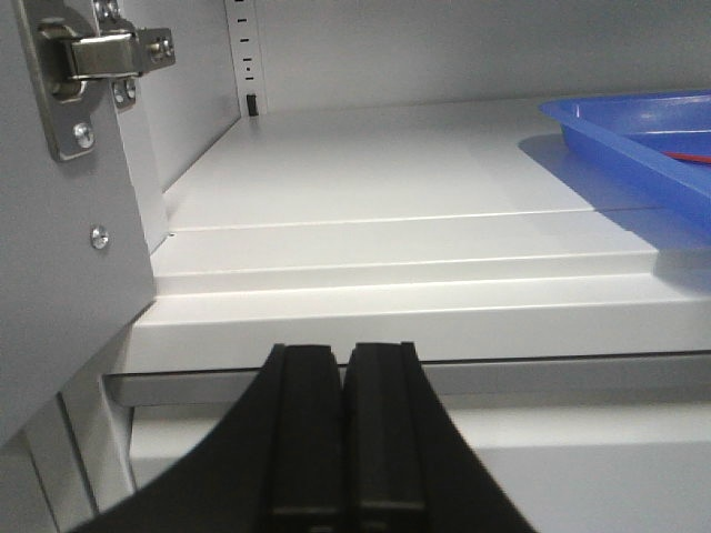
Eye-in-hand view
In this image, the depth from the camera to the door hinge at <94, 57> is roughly 17.9 cm.
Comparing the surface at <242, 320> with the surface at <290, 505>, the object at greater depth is the surface at <242, 320>.
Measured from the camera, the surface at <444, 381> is 22.3 cm away.
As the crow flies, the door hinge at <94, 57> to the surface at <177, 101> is 22.2 cm.
